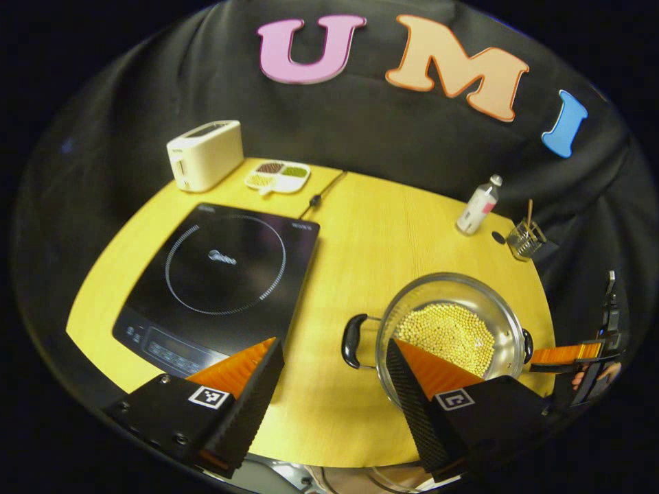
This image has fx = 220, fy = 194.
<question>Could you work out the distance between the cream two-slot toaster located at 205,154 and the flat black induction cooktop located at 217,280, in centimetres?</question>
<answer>They're about 35.6 cm apart.</answer>
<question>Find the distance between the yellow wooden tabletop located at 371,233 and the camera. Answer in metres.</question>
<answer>It's 0.441 m away.</answer>
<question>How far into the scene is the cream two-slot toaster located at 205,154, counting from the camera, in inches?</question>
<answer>Roughly 16.2 in from the viewpoint.</answer>
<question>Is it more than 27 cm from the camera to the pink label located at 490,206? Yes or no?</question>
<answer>yes</answer>
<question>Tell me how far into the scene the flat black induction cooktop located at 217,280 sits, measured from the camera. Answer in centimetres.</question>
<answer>The camera is 27.5 cm from the flat black induction cooktop located at 217,280.</answer>
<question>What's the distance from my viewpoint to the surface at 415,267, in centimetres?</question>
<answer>About 38.9 cm from the camera.</answer>
